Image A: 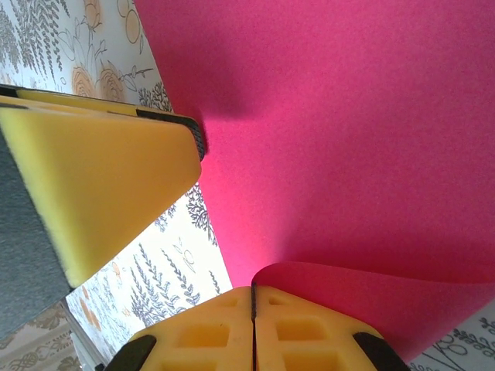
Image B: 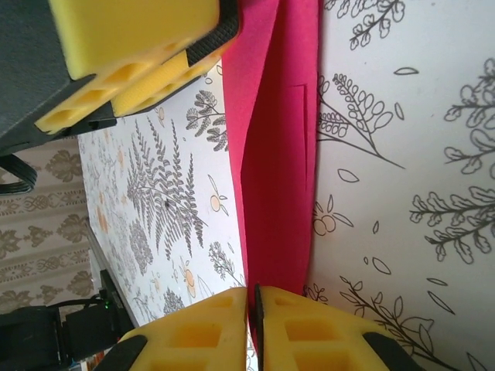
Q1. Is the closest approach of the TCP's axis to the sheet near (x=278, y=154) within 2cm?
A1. no

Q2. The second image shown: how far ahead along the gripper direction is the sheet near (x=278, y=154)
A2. That'd be 1.8cm.

